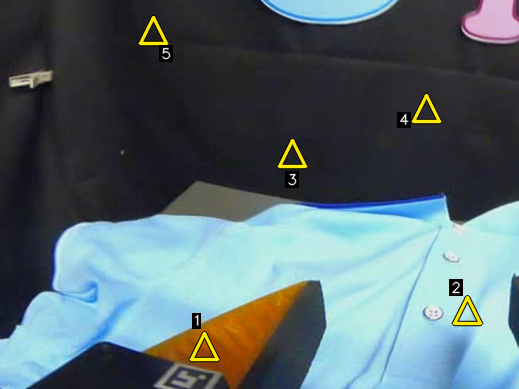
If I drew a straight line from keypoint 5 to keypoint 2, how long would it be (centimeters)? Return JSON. {"answer_cm": 81}
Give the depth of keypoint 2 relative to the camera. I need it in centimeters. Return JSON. {"answer_cm": 16}
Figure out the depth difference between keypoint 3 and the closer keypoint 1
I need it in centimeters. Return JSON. {"answer_cm": 71}
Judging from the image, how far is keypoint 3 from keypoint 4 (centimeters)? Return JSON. {"answer_cm": 29}
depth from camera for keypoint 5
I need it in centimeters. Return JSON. {"answer_cm": 76}
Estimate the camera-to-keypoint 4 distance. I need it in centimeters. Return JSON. {"answer_cm": 68}
